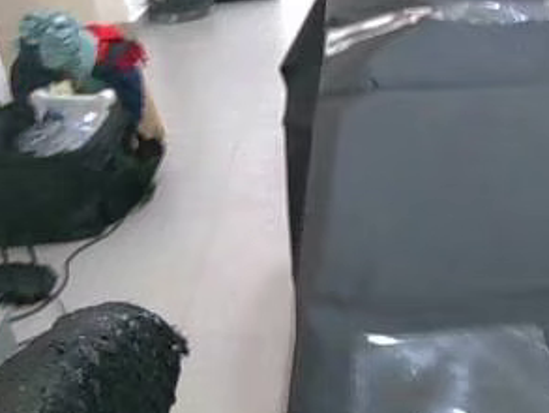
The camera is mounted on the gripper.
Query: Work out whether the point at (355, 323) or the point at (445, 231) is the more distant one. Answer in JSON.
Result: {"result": "point at (445, 231)"}
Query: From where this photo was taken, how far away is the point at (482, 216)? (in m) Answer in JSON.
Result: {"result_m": 0.310}
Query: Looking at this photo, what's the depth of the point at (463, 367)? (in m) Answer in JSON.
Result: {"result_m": 0.230}
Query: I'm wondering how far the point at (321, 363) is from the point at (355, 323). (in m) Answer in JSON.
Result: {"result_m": 0.022}
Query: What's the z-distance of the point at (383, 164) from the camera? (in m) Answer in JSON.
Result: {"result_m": 0.367}
